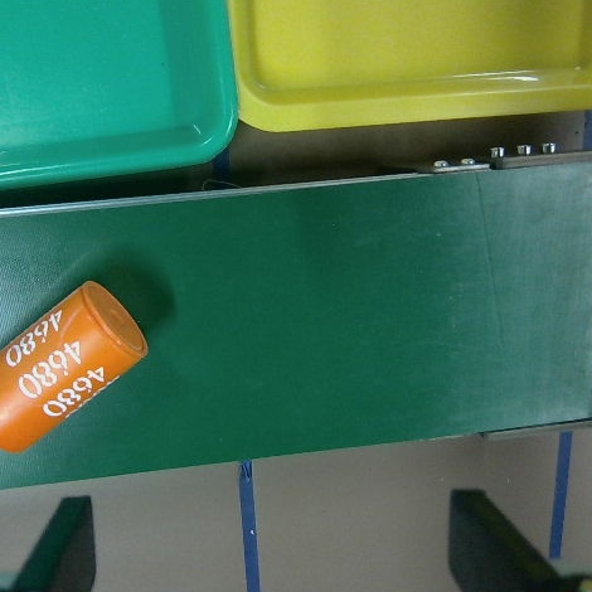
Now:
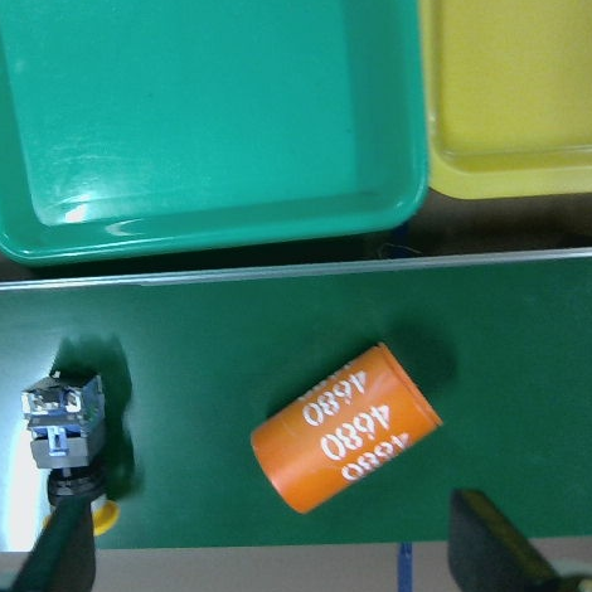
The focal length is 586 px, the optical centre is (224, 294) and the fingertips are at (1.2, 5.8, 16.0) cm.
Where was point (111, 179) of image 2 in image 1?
out of view
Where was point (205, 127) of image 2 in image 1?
[13, 60]
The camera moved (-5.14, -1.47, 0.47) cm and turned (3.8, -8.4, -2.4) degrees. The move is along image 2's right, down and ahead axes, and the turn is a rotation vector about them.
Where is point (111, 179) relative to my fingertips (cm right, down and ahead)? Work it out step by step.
Match in image 1: out of view, so can't triangulate
Estimated depth ≈ 34.9 cm
Right of the camera = (x - centre x) × depth / focal length = (111 - 224) × 34.9 / 586 = -6.7 cm
Down from the camera = (y - centre y) × depth / focal length = (179 - 294) × 34.9 / 586 = -6.8 cm
From the fingertips = (right, down, depth) - fingertips = (-6.7, -6.8, 34.9) - (1.2, 5.8, 16.0) = (-7.9, -12.6, 18.9) cm
If I closed now, would that point be between the fingertips? no
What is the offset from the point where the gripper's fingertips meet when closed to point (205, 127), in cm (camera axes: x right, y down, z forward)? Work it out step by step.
Match in image 1: (13, 60)
Lens distortion: small
With the camera's turn undone = (13, 60) rotated by (-3.8, 8.4, 2.4) degrees = (118, 106)
Parallax in x = 118 - 205 = -87 px
Pixels from centre = 118 - 224 = -106 px
Depth = (focal length × move right - pixels from centre × move ahead) / parallax = (586 × (-5.14) - (-106) × 0.47) / (-87) = (-3012.04 - (-49.82)) / (-87) = -2962.22 / (-87) = 34.0 cm
Right of the camera = (x - centre x) × depth / focal length = (205 - 224) × 34.0 / 586 = -1.1 cm
Down from the camera = (y - centre y) × depth / focal length = (127 - 294) × 34.0 / 586 = -9.7 cm
From the fingertips = (right, down, depth) - fingertips = (-1.1, -9.7, 34.0) - (1.2, 5.8, 16.0) = (-2.3, -15.5, 18.0) cm
If I closed now, would that point be between the fingertips? no
